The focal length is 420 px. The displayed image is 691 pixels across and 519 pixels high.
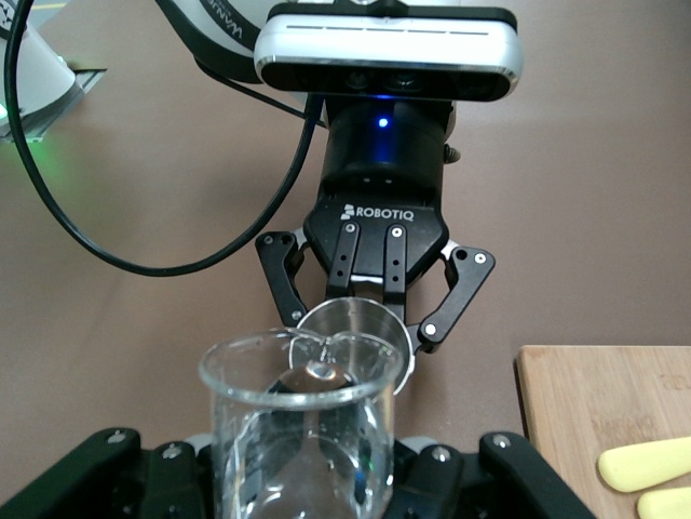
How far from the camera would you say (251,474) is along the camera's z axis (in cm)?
10.4

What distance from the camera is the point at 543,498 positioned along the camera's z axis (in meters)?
0.085

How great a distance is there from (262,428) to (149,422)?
0.844ft

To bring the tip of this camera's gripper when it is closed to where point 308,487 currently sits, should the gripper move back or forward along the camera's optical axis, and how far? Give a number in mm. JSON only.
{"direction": "back", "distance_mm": 62}

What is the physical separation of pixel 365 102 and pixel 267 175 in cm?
29.0

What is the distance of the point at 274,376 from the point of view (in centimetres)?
13.3

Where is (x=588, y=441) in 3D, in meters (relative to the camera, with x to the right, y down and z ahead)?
(0.147, 0.110, 0.253)

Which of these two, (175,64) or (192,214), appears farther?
(175,64)

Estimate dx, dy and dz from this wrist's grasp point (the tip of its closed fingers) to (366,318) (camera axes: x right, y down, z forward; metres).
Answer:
(0.018, -0.036, 0.011)

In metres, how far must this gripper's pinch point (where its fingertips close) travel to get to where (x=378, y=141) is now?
0.124

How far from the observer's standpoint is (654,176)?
0.403m

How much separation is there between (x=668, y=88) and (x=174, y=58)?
0.705 meters

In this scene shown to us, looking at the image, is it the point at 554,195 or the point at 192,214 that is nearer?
the point at 554,195

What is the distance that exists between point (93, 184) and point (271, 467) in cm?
51.6

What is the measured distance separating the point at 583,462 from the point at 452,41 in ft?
0.804

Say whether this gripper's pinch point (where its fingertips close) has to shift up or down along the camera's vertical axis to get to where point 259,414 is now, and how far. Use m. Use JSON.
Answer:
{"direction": "up", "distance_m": 0.020}

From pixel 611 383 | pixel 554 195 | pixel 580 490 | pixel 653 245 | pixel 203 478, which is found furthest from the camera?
pixel 554 195

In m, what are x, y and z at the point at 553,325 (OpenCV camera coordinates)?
(0.159, 0.050, 0.322)

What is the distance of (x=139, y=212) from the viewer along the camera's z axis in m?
0.464

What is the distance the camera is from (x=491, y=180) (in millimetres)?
426

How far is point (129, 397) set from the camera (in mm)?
330

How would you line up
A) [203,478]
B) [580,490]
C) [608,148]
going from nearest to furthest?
[203,478]
[580,490]
[608,148]

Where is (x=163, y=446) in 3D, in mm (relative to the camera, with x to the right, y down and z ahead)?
(-50, 50, 112)

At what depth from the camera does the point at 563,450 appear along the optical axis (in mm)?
253

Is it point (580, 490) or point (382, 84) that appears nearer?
point (382, 84)

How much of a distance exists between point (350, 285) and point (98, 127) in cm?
56.7

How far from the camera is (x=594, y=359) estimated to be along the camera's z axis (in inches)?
11.17
